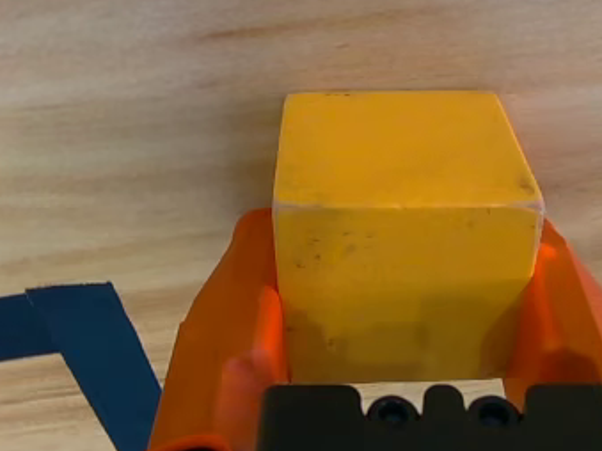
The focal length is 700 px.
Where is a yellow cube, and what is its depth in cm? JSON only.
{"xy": [405, 189], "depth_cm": 10.9}
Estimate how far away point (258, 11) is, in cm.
12.2
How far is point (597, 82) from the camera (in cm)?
13.4
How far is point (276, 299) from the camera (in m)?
0.115
